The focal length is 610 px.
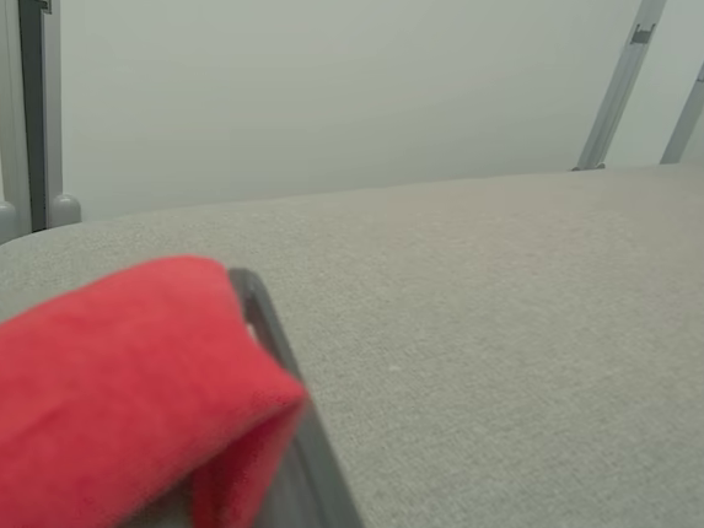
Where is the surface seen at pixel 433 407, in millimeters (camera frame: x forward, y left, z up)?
(318, -39, -72)

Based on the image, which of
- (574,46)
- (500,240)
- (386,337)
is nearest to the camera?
(386,337)

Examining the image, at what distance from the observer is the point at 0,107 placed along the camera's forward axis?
0.626 meters

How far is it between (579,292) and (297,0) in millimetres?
546

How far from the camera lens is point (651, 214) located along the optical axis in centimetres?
64.9

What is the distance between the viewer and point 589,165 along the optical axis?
138.6 centimetres

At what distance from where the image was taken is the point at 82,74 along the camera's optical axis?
0.666 meters

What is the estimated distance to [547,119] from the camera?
48.31 inches

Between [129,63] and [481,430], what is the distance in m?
0.603

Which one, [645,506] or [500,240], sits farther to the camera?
[500,240]

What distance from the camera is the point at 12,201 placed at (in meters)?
0.688

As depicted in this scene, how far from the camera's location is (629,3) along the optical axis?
46.83 inches

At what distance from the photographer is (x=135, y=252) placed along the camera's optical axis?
41.6cm

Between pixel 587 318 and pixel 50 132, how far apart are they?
0.603 m

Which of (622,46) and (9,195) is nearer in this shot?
(9,195)

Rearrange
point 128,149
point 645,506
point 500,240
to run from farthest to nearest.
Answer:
point 128,149 > point 500,240 > point 645,506

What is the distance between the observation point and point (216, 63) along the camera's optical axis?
763 millimetres

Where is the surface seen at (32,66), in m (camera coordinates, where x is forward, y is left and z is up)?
(0.628, 0.362, 0.228)

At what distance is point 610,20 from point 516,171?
30.8cm

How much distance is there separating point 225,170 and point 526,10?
572mm

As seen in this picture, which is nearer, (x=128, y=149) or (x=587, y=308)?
(x=587, y=308)

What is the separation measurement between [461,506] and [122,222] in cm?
33.7

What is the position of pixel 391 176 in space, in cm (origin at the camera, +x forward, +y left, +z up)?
(105.8, -6.2, 15.0)
